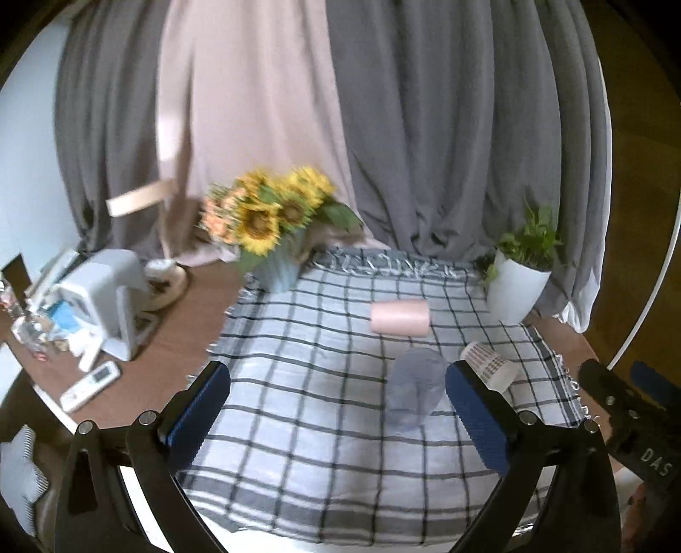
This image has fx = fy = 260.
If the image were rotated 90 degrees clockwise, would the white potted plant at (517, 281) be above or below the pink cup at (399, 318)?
below

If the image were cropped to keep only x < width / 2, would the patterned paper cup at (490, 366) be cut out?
yes

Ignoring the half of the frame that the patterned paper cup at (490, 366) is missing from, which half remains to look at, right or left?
right

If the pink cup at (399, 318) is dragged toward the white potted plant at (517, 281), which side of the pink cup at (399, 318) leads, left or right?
right

